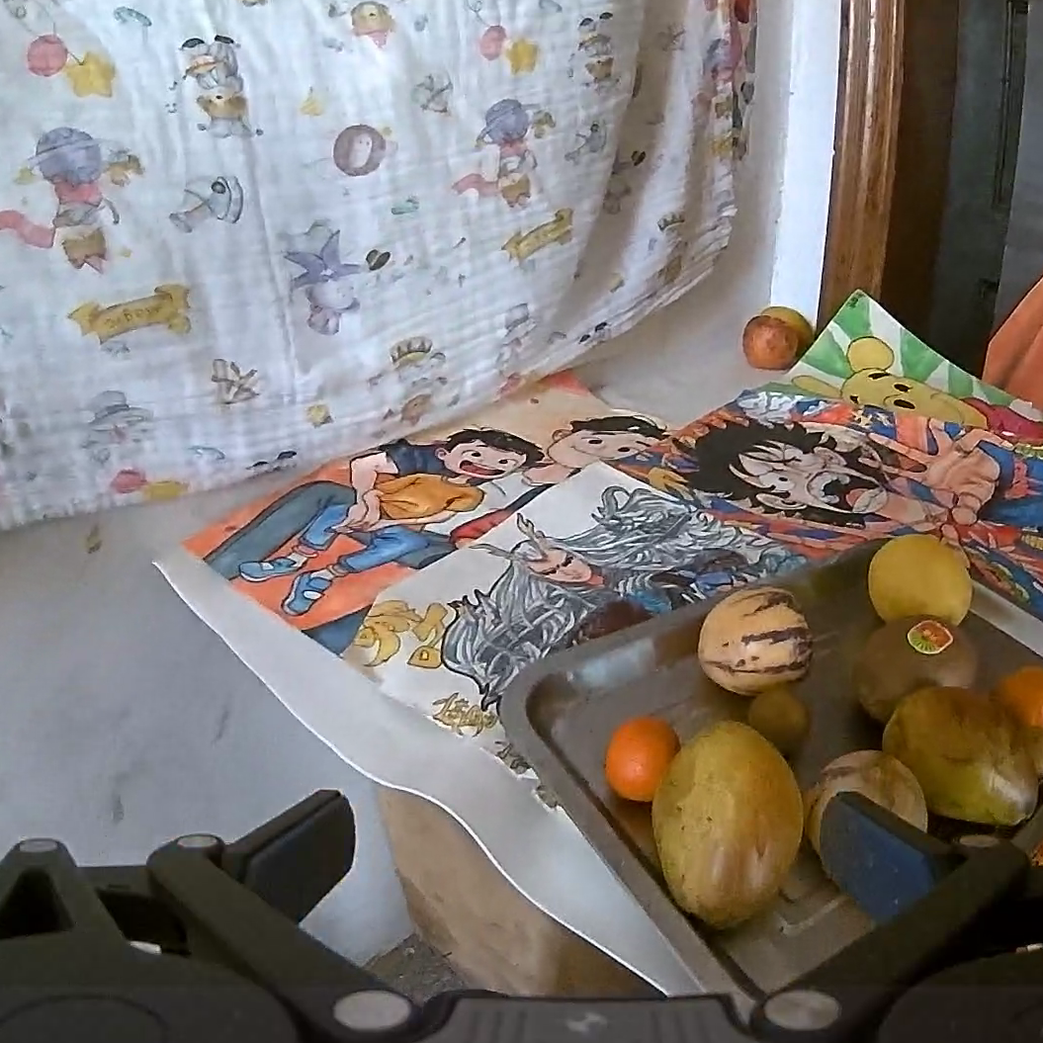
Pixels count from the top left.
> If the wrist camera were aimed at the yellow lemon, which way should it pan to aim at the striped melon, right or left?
Left
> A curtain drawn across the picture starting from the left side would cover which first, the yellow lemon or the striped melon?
The striped melon
